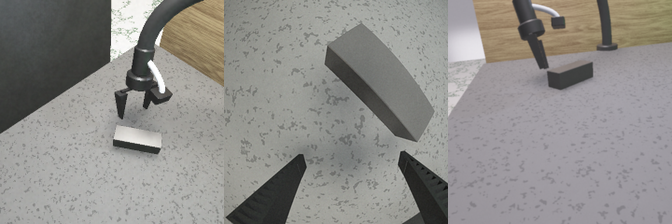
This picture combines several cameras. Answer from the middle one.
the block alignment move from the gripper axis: right: 2 cm / up: 7 cm
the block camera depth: 10 cm
